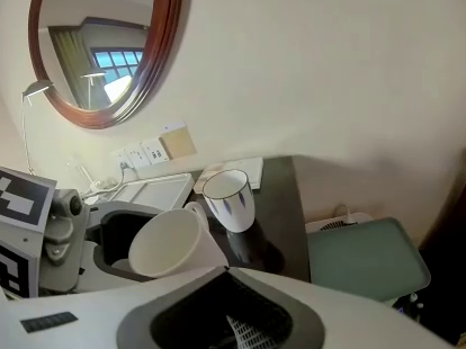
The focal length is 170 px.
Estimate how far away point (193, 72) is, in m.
0.39
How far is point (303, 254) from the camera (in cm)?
22.6
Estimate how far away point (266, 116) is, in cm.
41.7
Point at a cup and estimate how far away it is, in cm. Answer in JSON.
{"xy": [232, 181], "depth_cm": 29.6}
